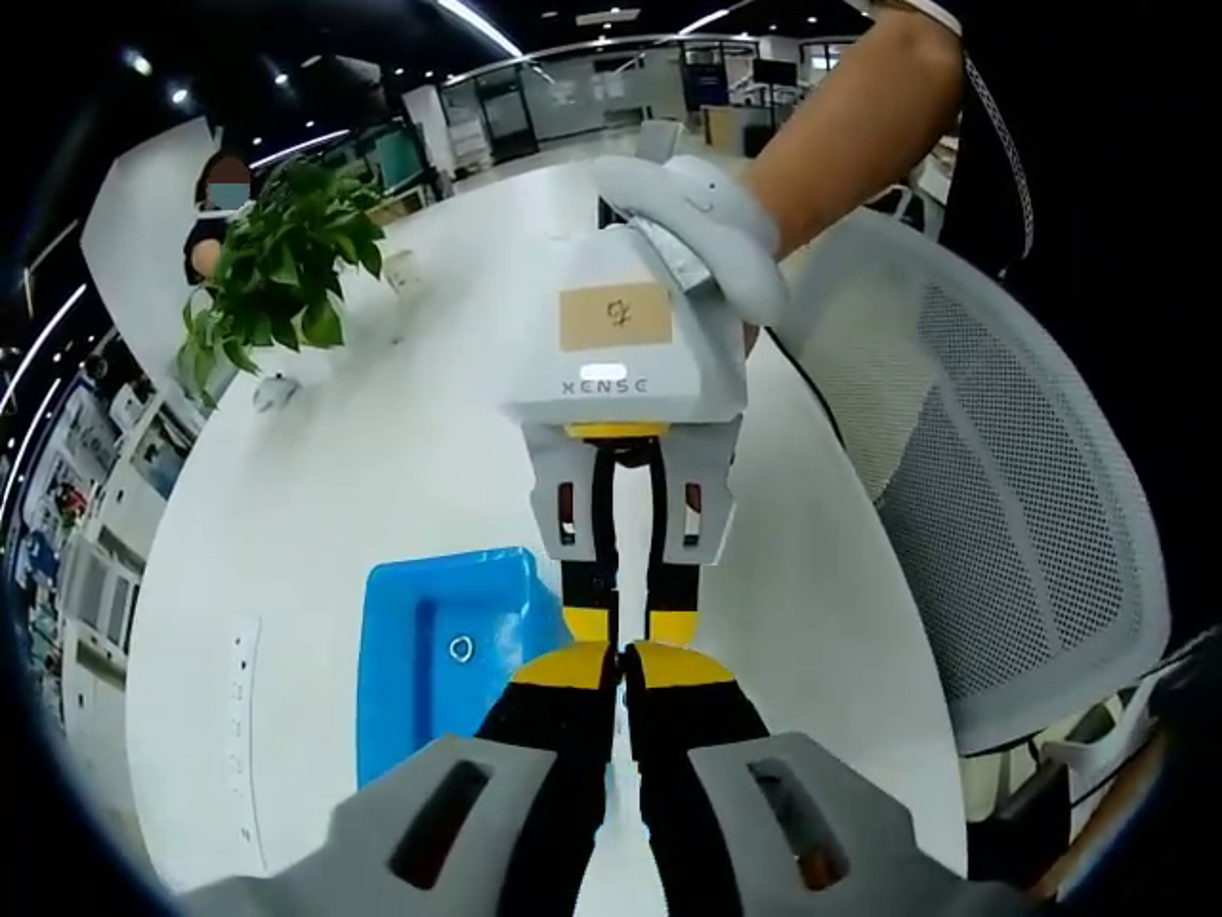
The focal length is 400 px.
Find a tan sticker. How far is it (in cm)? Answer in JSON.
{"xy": [625, 314], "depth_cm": 8.7}
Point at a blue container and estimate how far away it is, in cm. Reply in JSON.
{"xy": [455, 621], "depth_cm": 25.1}
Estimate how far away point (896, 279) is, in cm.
26.6
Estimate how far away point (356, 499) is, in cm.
34.2
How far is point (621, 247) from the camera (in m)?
0.090
